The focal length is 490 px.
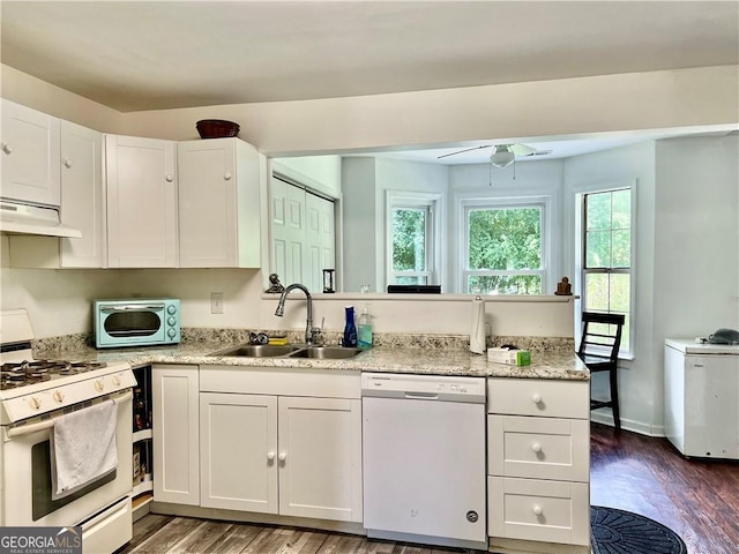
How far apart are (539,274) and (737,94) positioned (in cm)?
277

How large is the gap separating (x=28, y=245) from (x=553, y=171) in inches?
175

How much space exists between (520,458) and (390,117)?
196cm

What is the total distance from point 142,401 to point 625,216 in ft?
13.2

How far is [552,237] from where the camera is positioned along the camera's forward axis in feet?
16.3

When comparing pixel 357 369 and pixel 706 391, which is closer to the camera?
pixel 357 369

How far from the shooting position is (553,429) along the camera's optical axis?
217 centimetres

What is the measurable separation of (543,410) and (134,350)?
2199 millimetres

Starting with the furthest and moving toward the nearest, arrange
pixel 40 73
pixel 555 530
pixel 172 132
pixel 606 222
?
pixel 606 222
pixel 172 132
pixel 40 73
pixel 555 530

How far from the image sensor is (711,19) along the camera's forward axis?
1.99 metres

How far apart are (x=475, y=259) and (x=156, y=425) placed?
3.62m

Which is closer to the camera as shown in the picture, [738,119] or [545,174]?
[738,119]

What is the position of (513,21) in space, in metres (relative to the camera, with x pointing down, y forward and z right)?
(-1.05, 2.00, 0.59)

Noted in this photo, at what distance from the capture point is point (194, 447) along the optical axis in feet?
8.36

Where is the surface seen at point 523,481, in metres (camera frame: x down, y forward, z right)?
(0.92, 2.19, 0.69)

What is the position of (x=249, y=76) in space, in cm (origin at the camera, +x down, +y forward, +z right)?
(-107, 260, -64)

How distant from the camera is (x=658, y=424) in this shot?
3.94 metres

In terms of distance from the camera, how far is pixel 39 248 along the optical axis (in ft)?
8.13

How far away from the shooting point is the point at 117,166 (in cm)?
274

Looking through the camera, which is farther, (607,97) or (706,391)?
(706,391)

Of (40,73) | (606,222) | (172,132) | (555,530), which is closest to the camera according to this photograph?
(555,530)

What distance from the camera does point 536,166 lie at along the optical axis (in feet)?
16.2

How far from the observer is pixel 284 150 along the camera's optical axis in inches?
118
